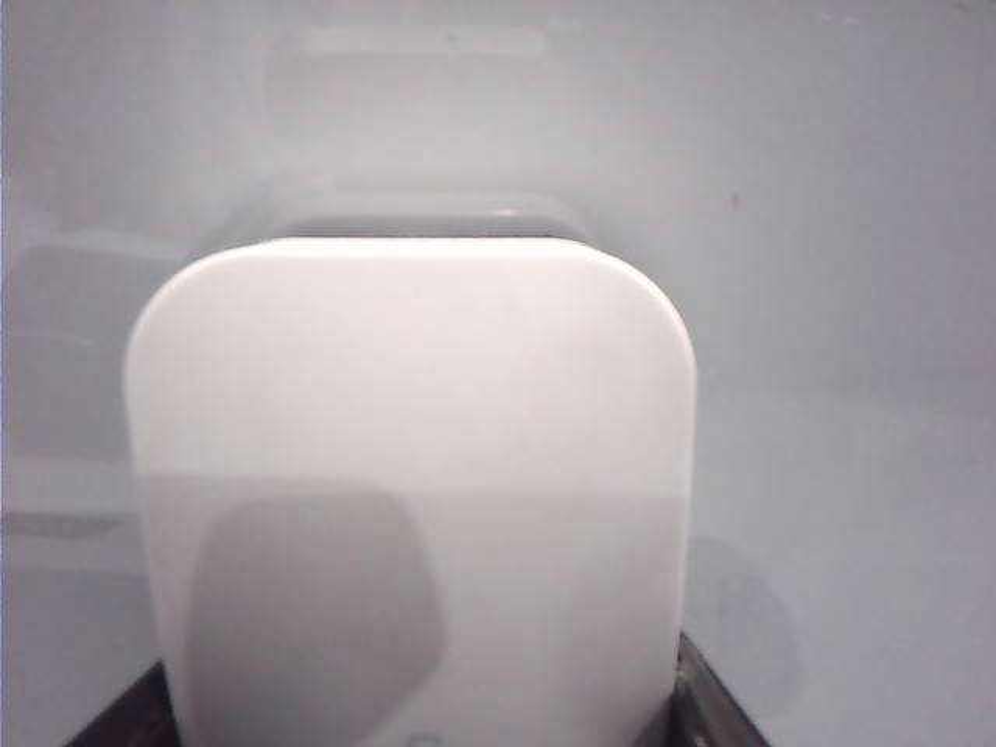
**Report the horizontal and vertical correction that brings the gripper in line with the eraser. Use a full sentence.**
Before approaching the eraser, the arm must first move 0.001 m left and 0.033 m up.

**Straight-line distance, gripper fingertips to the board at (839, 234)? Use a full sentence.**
The distance separating the board from the fingertips is 0.081 m.

